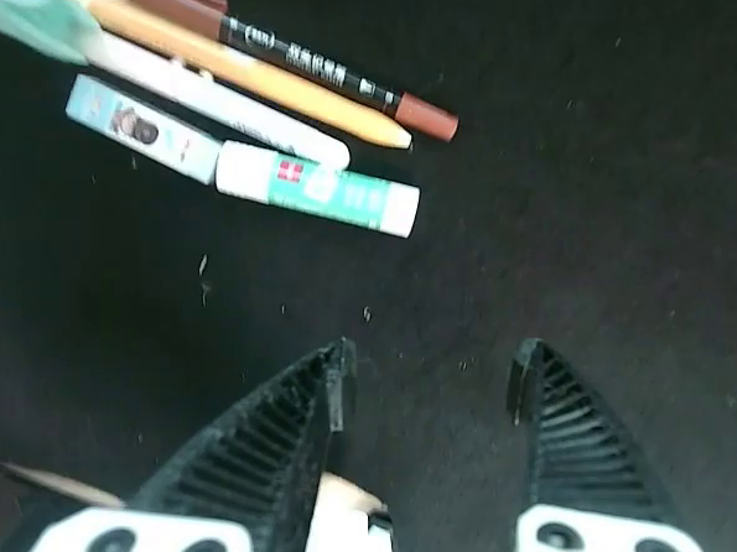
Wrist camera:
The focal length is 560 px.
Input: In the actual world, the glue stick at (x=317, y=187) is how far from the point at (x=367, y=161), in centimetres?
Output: 2.9 cm
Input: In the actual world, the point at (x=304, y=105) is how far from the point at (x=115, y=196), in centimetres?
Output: 9.0 cm
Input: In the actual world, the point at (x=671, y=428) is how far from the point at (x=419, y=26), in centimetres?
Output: 22.4 cm
